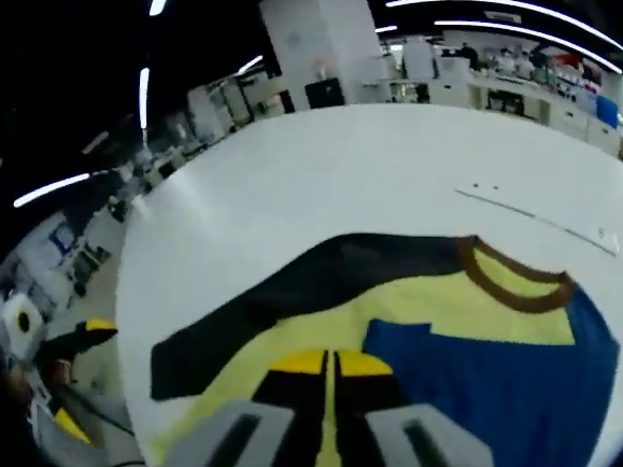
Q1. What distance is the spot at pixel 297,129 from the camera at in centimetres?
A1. Looks like 88.1 centimeters.

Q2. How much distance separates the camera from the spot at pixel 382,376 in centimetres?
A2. It's roughly 7.2 centimeters from the lens.

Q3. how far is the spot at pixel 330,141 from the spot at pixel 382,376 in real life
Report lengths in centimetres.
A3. Best guess: 62.4 centimeters.

